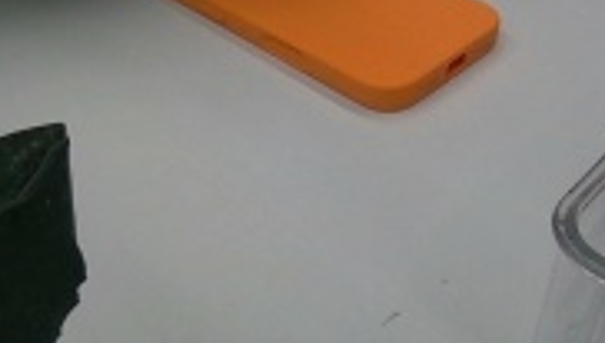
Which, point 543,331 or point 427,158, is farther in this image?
point 427,158

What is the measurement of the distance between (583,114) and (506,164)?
0.040 m

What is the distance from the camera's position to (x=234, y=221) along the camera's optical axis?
217 mm

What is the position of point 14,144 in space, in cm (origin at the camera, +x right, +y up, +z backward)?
(-3.4, 0.3, -8.4)

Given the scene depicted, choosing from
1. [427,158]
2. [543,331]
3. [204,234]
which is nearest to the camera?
[543,331]

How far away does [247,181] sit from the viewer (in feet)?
0.752

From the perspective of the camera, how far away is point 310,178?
230 mm

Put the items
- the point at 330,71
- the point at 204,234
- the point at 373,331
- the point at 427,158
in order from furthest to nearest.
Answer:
the point at 330,71 → the point at 427,158 → the point at 204,234 → the point at 373,331

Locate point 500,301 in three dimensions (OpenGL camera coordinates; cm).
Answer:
(5.2, -3.4, -19.3)

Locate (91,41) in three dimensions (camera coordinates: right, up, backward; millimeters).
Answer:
(-87, 53, -291)

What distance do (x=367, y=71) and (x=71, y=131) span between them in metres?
0.105

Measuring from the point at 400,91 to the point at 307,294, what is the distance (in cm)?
8.5

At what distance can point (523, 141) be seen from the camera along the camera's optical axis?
24.0cm

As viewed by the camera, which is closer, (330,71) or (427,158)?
(427,158)

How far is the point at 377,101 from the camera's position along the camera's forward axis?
0.820 ft

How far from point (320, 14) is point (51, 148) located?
0.207m

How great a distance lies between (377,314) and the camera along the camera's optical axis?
0.191 meters

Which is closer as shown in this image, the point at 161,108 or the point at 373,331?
the point at 373,331

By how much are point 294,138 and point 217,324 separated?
3.02 inches

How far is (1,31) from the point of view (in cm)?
29.9

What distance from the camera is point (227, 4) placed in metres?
0.287

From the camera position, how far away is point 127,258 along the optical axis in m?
0.207

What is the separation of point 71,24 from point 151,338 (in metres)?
0.166
